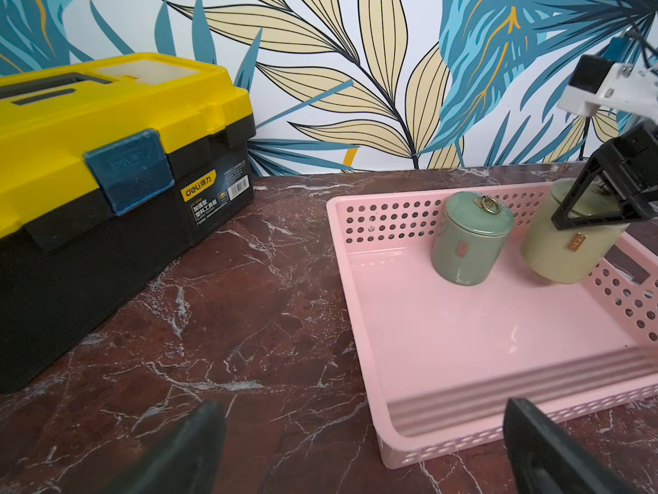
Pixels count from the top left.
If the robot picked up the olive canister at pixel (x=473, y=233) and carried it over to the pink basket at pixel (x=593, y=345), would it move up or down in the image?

down

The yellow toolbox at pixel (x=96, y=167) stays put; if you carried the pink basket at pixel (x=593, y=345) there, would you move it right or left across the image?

left

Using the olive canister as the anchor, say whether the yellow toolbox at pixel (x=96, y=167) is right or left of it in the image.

left

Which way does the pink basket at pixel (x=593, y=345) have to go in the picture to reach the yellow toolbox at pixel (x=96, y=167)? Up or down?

up

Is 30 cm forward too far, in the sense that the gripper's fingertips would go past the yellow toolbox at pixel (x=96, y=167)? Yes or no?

yes

